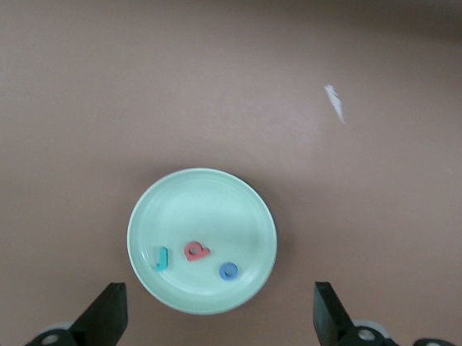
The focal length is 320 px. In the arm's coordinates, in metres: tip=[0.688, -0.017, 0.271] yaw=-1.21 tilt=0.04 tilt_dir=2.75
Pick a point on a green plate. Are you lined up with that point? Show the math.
Green plate: pixel (207, 207)
Going straight down, the gripper lands at: (239, 191)
Gap right in the image ≈ -0.045 m
Gap up in the image ≈ -0.020 m
Image right, in the arm's axes = (cos(yaw), sin(yaw)) = (cos(-1.21), sin(-1.21)) = (0.353, -0.936)
Image up, in the arm's axes = (-sin(yaw), cos(yaw)) = (0.936, 0.353)
Move = gap right × image right + gap up × image up = -0.045 × (0.353, -0.936) + (-0.020) × (0.936, 0.353) = (-0.035, 0.035) m
Target = tip + move = (0.688, -0.017) + (-0.035, 0.035) = (0.653, 0.018) m
Distance to move = √((-0.035)² + 0.035²) = 0.049 m
Lined up (within 0.02 m)? 0.049 ≥ 0.02, so no
